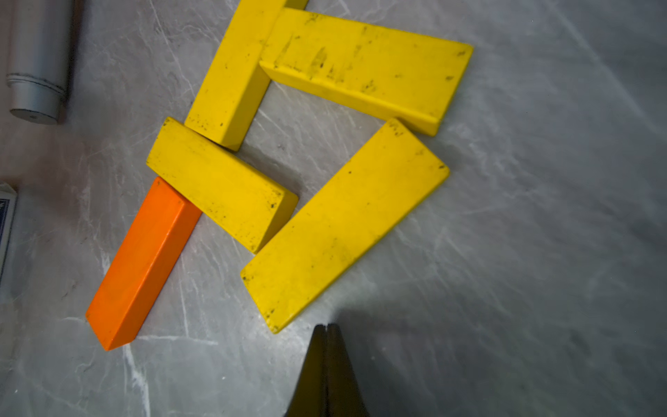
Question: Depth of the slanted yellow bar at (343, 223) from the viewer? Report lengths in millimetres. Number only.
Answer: 92

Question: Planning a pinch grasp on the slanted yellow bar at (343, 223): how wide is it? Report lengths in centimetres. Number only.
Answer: 3.0

